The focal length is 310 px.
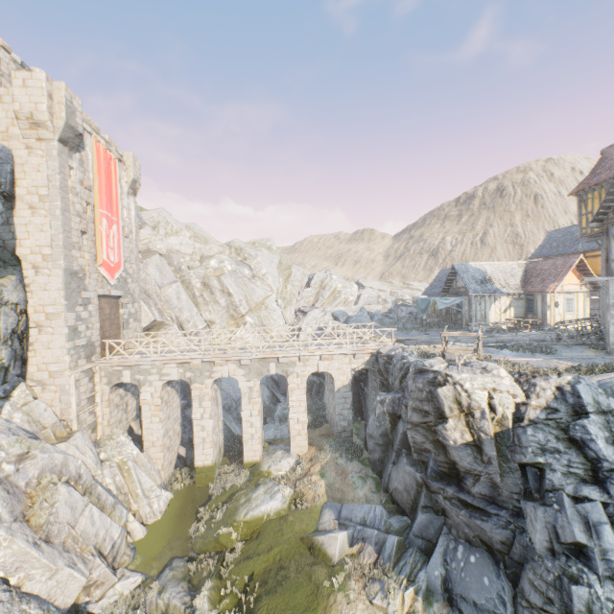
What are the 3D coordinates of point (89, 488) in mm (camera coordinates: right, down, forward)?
(-9567, 8004, 13516)

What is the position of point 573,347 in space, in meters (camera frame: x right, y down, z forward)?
(16.07, 2.46, 18.53)

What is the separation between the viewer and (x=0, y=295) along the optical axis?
43.3 feet

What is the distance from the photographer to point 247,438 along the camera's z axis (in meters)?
19.5

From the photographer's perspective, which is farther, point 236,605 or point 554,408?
point 236,605

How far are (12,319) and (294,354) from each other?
13995 mm

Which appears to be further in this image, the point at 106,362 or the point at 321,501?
the point at 106,362

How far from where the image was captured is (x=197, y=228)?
41.2 metres

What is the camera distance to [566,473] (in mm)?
9430

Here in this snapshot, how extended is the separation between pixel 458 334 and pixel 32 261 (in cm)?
2133

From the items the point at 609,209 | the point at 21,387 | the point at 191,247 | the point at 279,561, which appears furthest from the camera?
the point at 191,247

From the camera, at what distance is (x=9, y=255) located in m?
15.0

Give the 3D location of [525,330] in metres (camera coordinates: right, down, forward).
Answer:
(18.68, 2.01, 26.28)

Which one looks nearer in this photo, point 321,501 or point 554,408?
point 554,408

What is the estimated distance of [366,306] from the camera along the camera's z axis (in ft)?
137

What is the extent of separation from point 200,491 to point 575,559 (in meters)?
17.9

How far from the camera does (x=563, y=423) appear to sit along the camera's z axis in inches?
400

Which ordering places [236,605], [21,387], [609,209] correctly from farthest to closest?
1. [609,209]
2. [21,387]
3. [236,605]

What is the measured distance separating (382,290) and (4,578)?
49782mm

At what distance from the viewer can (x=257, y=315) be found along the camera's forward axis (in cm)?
3644

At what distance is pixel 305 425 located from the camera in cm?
1992

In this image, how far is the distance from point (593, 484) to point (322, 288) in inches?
1351

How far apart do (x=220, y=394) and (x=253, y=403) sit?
422 cm
